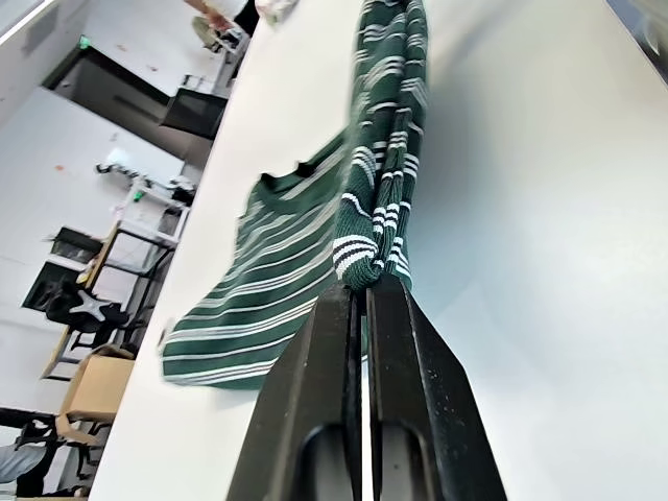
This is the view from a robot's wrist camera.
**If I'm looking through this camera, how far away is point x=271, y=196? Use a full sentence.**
The z-distance from the camera to point x=271, y=196 is 34.9 centimeters.

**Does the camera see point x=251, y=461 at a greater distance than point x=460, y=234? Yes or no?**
no

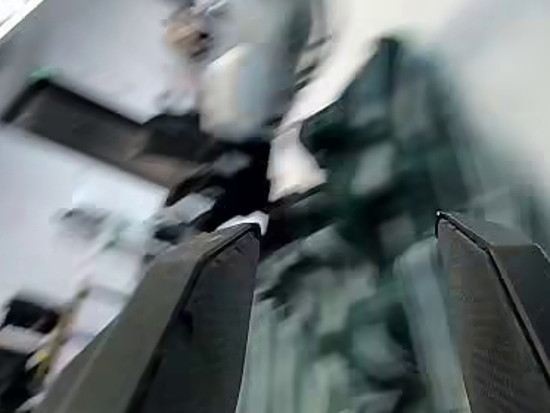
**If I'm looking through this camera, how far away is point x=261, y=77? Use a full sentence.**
The z-distance from the camera to point x=261, y=77 is 29.4 centimeters.

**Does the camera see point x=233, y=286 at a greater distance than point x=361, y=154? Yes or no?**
no

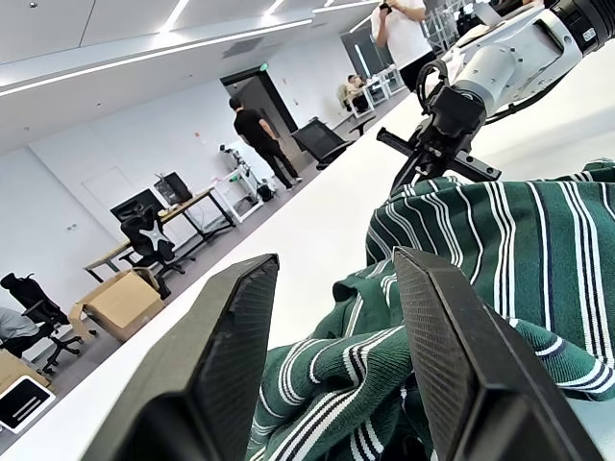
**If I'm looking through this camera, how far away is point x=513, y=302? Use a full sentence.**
The z-distance from the camera to point x=513, y=302 is 15.5 centimeters.

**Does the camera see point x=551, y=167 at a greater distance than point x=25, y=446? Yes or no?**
no

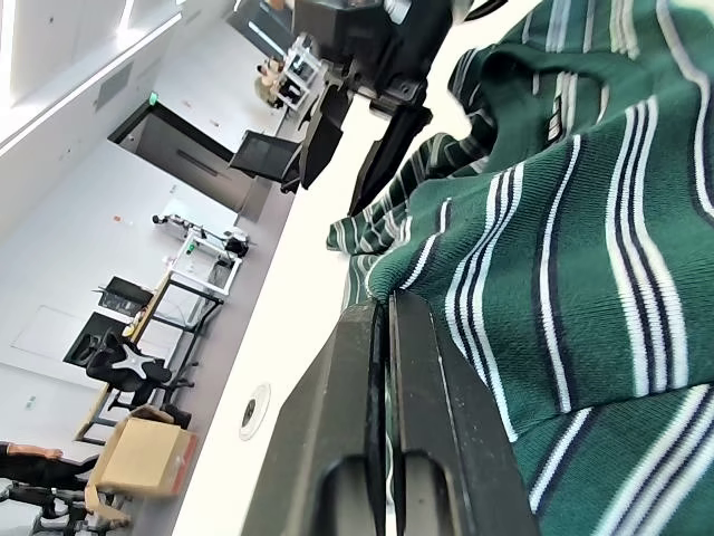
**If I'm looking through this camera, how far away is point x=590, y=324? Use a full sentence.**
The z-distance from the camera to point x=590, y=324 is 9.5 centimeters.

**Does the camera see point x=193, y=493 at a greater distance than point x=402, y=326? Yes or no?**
yes

